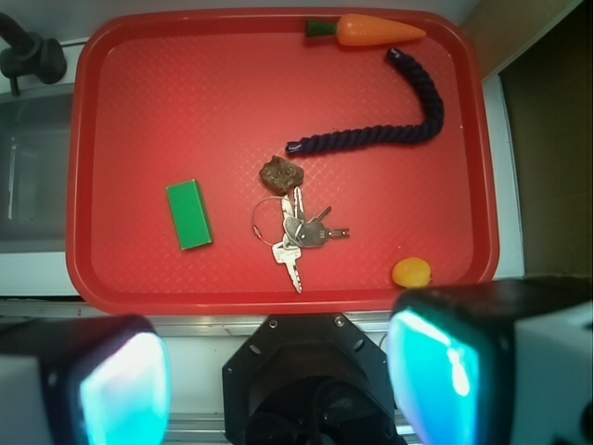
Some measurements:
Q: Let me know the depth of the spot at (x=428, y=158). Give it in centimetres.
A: 31.1 cm
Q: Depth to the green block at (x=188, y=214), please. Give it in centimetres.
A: 29.7 cm
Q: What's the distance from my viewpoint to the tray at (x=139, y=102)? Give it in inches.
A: 12.3 in
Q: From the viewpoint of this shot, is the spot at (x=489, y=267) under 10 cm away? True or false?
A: false
